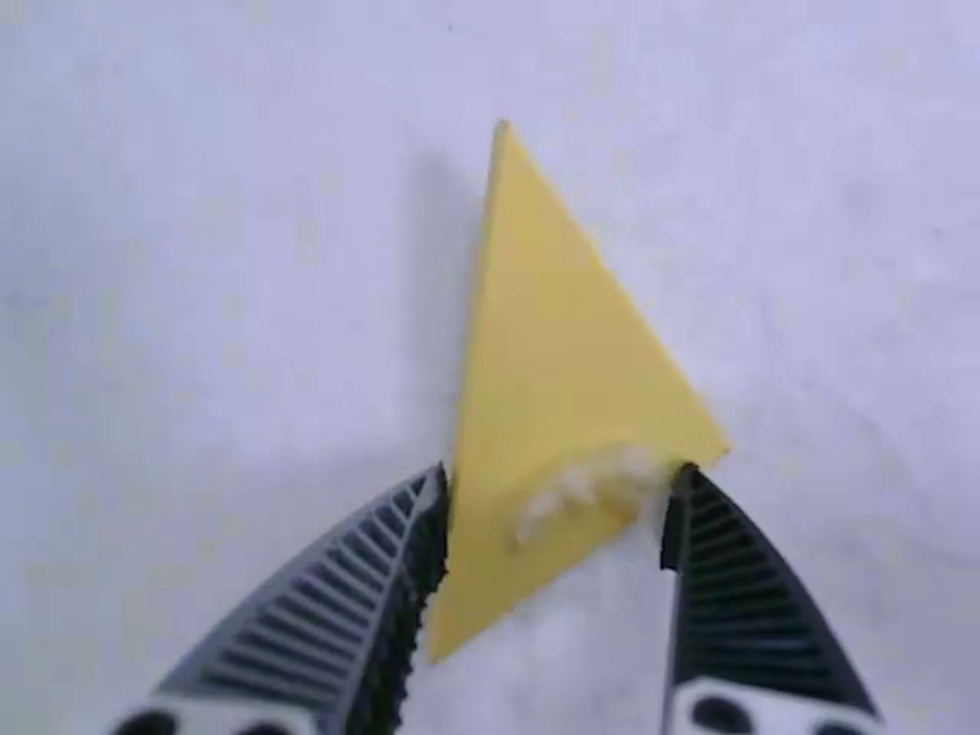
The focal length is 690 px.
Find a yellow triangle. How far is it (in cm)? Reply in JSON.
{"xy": [570, 375], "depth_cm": 12.7}
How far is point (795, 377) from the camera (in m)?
0.130
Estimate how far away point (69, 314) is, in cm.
13.8
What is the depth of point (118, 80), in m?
0.132
